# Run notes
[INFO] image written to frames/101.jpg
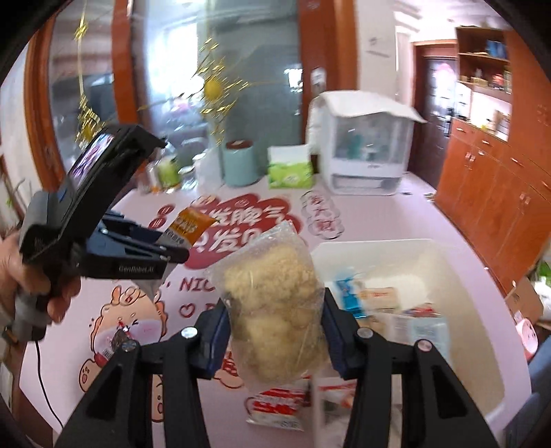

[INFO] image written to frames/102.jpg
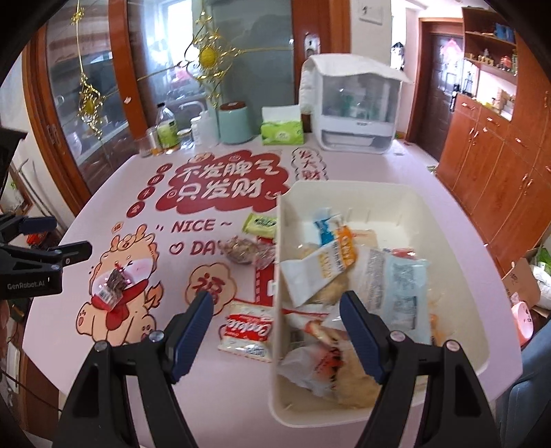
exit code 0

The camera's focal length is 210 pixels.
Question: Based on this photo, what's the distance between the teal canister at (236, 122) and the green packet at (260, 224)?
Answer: Measured in 3D, the distance from the teal canister at (236, 122) to the green packet at (260, 224) is 42.0 cm.

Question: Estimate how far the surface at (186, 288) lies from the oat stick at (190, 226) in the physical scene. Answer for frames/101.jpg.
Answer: As the crow flies, the oat stick at (190, 226) to the surface at (186, 288) is 17.9 cm.

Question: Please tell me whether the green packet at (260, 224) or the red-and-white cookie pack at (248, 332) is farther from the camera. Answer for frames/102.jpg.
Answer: Given the green packet at (260, 224) and the red-and-white cookie pack at (248, 332), the farther one from the lens is the green packet.

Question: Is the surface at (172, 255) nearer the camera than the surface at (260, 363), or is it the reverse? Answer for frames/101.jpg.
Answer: Of the surface at (172, 255) and the surface at (260, 363), nearest the camera position is the surface at (260, 363).

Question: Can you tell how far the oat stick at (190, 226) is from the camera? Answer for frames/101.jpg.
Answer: The camera sees the oat stick at (190, 226) at a depth of 21.9 cm.

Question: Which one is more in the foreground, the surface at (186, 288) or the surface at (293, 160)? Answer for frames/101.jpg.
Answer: When the surface at (186, 288) and the surface at (293, 160) are compared by distance to the camera, the closer is the surface at (186, 288).

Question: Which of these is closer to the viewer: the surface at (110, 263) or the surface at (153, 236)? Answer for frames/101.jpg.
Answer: Between the surface at (153, 236) and the surface at (110, 263), the nearer to the camera turns out to be the surface at (110, 263).

